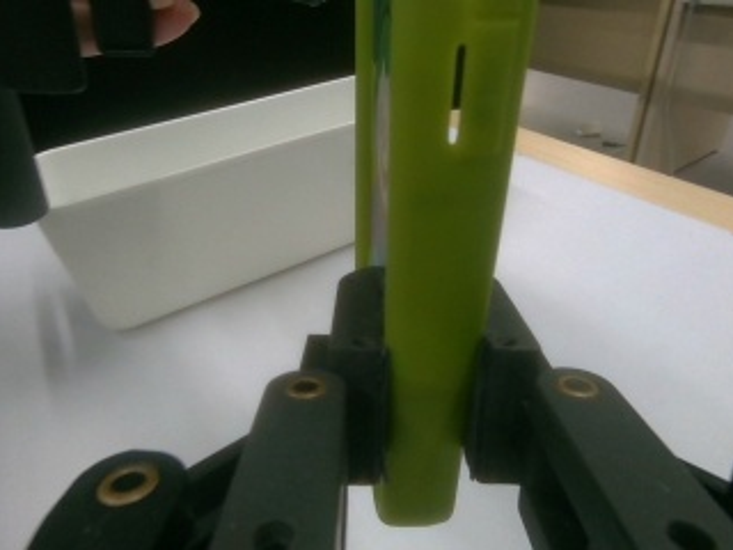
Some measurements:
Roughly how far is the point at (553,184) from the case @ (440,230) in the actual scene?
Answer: 39.5 centimetres.
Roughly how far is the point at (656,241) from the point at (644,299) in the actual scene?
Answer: 7.0 centimetres.
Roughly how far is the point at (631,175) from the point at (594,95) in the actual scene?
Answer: 208.4 centimetres.
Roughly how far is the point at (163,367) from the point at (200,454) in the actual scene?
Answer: 6.9 centimetres.
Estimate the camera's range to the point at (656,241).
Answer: 34.9 centimetres.
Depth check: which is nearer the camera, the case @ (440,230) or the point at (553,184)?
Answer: The case @ (440,230).
